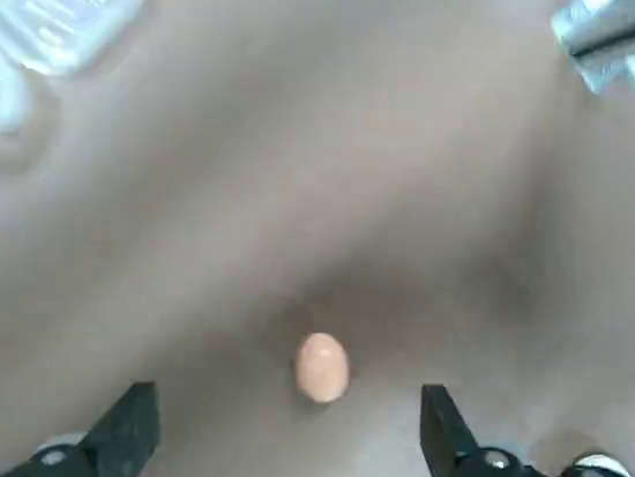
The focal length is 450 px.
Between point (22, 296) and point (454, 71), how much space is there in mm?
394

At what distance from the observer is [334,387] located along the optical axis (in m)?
0.380

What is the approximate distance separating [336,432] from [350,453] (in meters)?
0.025

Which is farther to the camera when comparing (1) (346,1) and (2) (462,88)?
(2) (462,88)

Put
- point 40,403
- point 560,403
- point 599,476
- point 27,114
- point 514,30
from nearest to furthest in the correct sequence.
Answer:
point 599,476 → point 27,114 → point 40,403 → point 514,30 → point 560,403

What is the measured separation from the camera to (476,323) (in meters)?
0.413

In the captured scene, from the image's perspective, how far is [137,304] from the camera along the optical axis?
0.356 m

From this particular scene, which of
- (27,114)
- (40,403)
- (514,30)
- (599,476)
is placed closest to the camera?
(599,476)

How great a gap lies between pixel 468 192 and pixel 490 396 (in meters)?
0.196

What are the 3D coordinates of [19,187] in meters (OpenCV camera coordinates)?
(-0.223, -0.038, 0.332)

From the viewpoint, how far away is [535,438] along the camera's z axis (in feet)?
1.438

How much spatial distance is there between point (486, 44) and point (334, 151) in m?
0.164

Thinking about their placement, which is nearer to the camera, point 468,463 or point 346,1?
point 468,463

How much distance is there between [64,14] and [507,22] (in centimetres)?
35.6

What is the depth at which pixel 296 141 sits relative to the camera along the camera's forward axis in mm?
368

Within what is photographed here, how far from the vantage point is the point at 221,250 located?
36.5 centimetres

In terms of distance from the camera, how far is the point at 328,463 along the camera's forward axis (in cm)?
39.9

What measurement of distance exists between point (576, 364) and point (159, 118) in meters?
0.446

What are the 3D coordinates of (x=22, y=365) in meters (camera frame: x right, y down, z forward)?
(-0.229, 0.099, 0.343)

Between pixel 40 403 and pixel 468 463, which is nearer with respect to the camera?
pixel 468 463

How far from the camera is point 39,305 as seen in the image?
1.122ft

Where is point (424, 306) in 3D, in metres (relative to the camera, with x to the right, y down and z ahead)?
(0.096, 0.061, 0.402)

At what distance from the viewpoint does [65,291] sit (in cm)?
34.5
